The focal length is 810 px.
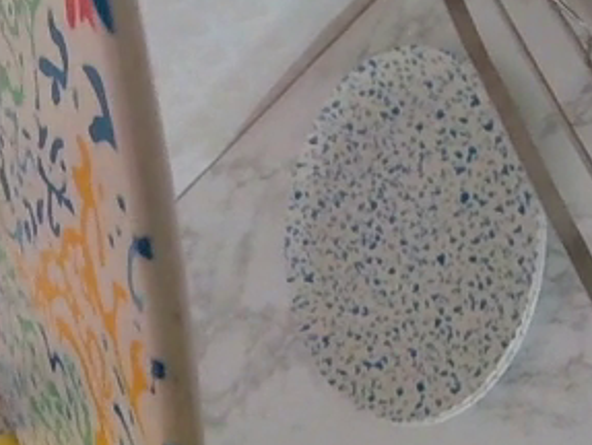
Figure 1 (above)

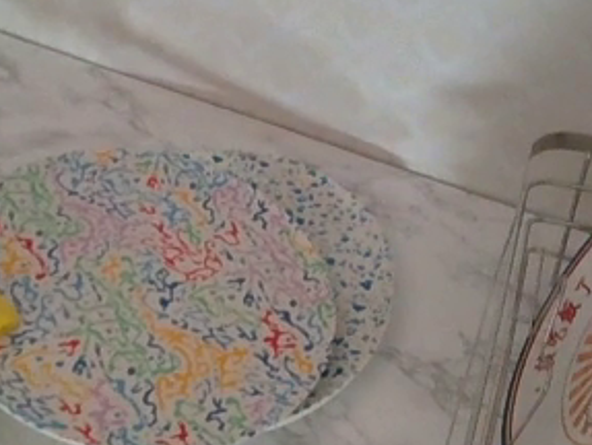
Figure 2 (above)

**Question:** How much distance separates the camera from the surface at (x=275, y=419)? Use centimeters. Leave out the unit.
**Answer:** 46.0

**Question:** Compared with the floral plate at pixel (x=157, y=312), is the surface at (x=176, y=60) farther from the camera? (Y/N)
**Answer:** Y

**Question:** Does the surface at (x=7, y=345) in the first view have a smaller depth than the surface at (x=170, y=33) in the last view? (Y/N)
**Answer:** Y

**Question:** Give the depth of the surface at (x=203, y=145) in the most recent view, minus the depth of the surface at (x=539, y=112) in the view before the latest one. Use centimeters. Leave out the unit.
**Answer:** 19.1

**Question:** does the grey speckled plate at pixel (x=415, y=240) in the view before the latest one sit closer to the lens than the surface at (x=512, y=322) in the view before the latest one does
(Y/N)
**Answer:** N

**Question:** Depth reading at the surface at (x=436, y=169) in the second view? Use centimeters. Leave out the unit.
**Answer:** 64.6

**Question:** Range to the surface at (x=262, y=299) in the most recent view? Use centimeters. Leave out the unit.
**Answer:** 52.8

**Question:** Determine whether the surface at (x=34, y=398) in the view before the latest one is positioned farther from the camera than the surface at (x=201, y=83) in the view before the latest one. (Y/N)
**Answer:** N

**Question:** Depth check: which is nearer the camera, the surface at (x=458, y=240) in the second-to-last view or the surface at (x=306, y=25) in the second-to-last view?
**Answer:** surface at (x=458, y=240) in the second-to-last view

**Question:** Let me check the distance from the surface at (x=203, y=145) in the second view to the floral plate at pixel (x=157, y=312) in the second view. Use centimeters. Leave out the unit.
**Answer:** 21.2

